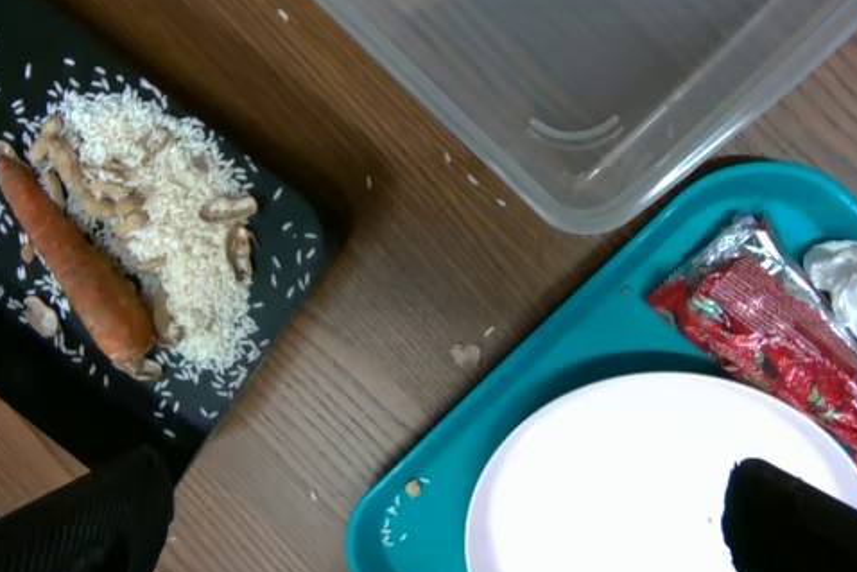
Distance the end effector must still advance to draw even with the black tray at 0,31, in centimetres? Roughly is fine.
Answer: ~26 cm.
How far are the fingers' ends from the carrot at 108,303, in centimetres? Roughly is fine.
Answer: ~26 cm.
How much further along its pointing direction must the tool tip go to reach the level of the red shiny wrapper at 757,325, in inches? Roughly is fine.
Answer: ~5 in.
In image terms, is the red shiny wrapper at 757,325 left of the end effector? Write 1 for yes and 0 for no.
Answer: 0
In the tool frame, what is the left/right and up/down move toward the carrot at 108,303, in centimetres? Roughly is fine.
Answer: Left: 17 cm, then down: 7 cm.
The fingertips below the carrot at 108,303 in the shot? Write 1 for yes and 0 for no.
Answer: 1.
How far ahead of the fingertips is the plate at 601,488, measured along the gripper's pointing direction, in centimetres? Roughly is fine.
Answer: ~14 cm.
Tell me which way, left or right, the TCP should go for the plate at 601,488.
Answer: Right.
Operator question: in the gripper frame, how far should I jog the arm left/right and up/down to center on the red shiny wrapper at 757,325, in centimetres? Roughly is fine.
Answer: Right: 12 cm, then down: 5 cm.
